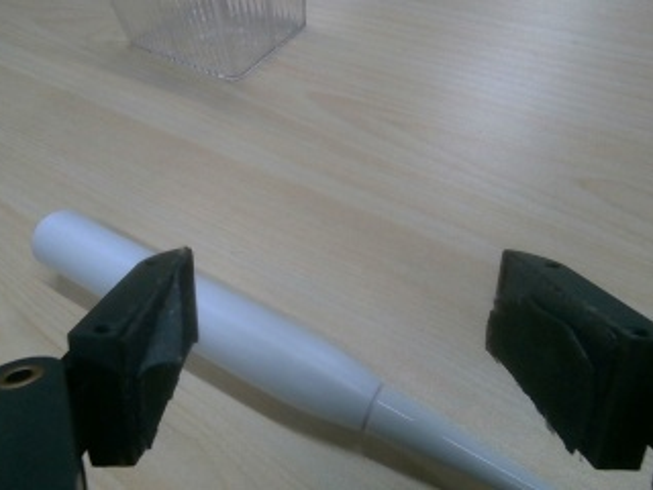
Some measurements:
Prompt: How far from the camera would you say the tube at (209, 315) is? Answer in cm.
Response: Maybe 15.4 cm.

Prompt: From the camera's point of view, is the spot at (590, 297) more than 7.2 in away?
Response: Nope.

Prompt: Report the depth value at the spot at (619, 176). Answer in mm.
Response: Close to 213 mm.

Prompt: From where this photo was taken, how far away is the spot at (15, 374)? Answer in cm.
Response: The depth is 6.0 cm.

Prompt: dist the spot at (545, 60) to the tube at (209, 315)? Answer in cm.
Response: The distance is about 24.7 cm.

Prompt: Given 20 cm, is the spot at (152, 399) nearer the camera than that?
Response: Yep.

